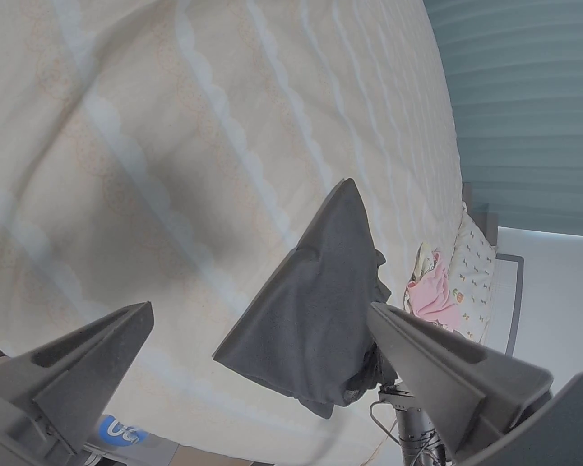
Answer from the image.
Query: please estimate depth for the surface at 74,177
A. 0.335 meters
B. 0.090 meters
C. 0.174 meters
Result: B.
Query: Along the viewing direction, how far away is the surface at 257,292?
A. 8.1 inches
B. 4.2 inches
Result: A.
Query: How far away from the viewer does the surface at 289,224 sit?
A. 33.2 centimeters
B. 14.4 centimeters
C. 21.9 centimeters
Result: C.
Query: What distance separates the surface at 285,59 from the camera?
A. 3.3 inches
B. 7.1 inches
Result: B.
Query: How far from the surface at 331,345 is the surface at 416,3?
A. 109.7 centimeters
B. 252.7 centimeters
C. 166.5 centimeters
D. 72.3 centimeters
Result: A.
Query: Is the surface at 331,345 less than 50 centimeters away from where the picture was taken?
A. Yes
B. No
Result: A.
